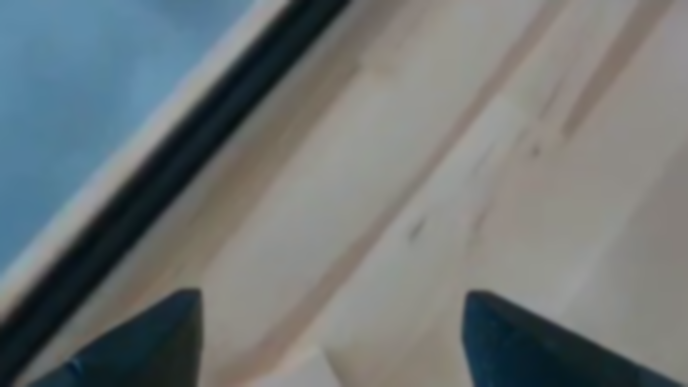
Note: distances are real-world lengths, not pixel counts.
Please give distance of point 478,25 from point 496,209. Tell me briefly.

Just about 0.106 m.

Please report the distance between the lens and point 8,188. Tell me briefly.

1.226 m from the camera.

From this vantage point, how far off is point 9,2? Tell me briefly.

1.389 m or so.

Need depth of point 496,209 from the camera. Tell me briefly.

I'd estimate 0.294 m.

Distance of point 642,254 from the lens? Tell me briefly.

I'd estimate 0.285 m.

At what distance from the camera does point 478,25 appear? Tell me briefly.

About 0.329 m.

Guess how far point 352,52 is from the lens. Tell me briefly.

It's roughly 0.326 m from the lens.

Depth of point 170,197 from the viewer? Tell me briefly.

Depth: 0.295 m.

